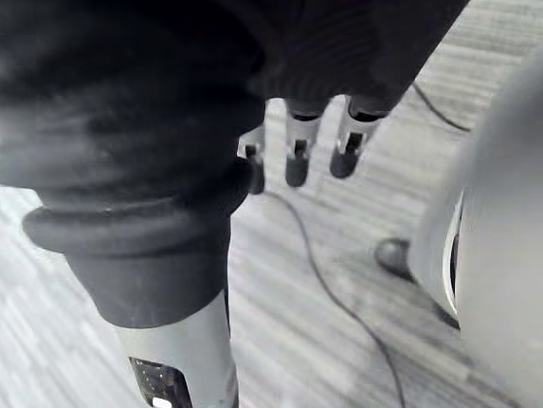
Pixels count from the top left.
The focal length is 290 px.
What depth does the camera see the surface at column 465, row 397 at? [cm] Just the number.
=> 49.7
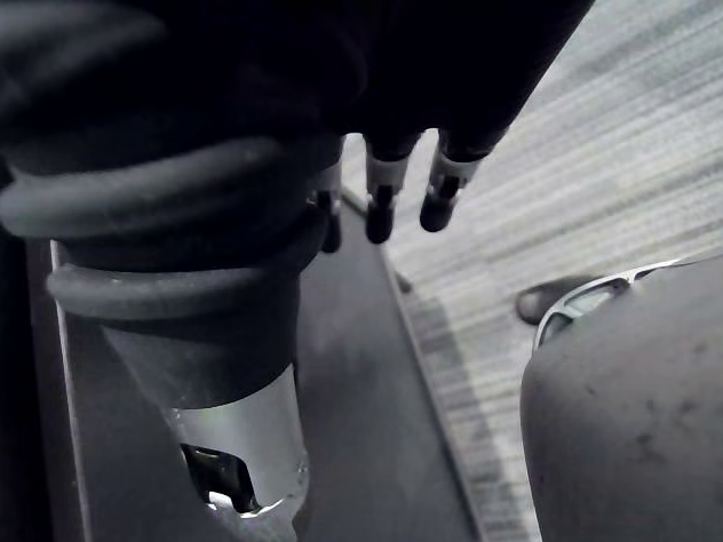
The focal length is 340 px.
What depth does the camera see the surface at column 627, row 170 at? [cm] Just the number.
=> 52.2
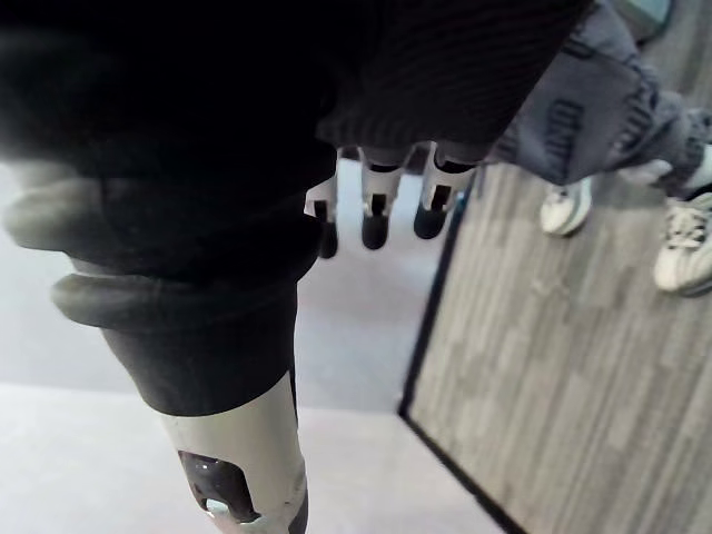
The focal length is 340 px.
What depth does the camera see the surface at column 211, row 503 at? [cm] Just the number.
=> 8.5
